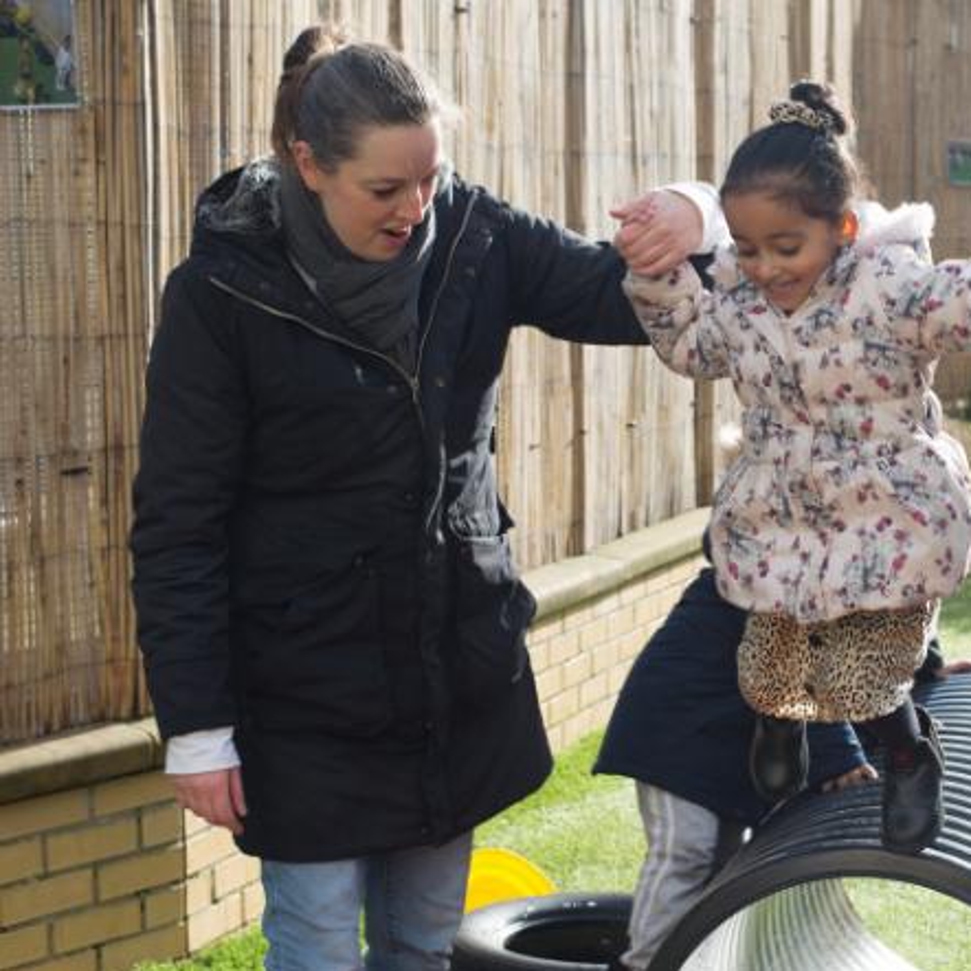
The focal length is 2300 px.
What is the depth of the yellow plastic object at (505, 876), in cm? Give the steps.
Edges: (465, 909), (556, 888)
Real size ≈ 25.0 cm
Size in the image = √((556 - 465)² + (909 - 888)²) = 93 px
Depth = focal length · real size / size in the image = 2300 · 25.0 / 93 = 618.3 cm
